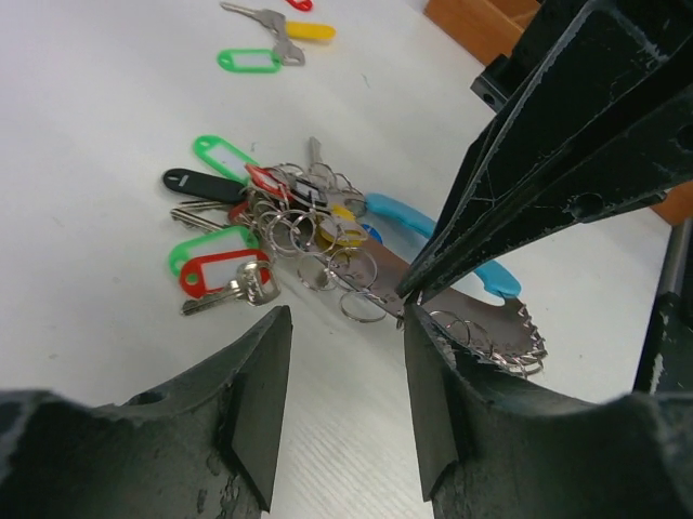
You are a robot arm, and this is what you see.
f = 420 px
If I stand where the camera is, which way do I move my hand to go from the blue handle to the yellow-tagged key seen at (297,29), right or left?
Left
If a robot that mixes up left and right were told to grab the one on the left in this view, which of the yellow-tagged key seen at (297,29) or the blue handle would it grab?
The blue handle
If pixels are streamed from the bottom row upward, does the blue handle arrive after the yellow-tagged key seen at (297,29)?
No
